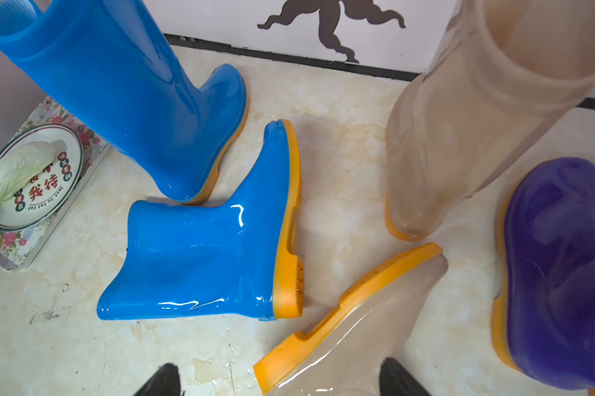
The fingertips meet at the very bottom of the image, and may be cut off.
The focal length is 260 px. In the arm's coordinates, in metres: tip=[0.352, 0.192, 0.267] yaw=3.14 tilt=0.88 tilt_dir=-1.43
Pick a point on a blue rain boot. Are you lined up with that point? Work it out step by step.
Blue rain boot: pixel (93, 51)
Spot straight below the gripper: (312, 358)
Gap right in the image ≈ -0.144 m
Gap up in the image ≈ 0.198 m
Image right, in the arm's axes = (cos(yaw), sin(yaw)) = (cos(3.14), sin(3.14)) = (-1.000, 0.002)
Image up, in the arm's axes = (-sin(yaw), cos(yaw)) = (-0.002, -1.000)
Move = gap right · image right + gap up · image up = -0.144 · (-1.000, 0.002) + 0.198 · (-0.002, -1.000) = (0.144, -0.198) m
Goal = tip + move = (0.352, 0.192) + (0.144, -0.198) = (0.496, -0.006) m
Distance to move = √(0.144² + (-0.198)²) = 0.245 m
Lined up (within 0.02 m)? 0.245 ≥ 0.02, so no
